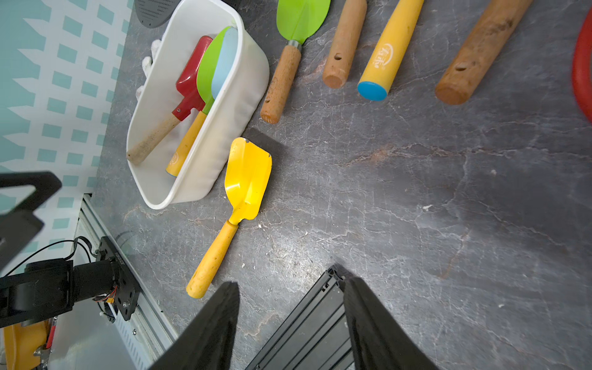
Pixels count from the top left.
As pictured, are the gripper fingers to the right or the left of the red shovel at (192, 100)?
right
As seen in the frame, should the white storage box at (200, 17) be carried up or down to reach the red shovel at (192, 100)?
down
With the gripper held fixed, is a leftward move what the white storage box at (200, 17) needs to line up with it?
no
